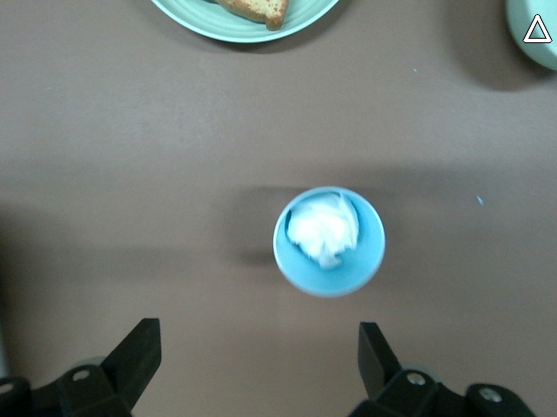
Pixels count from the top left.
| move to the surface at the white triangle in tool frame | 19cm to the right; 18cm up; 9cm forward |
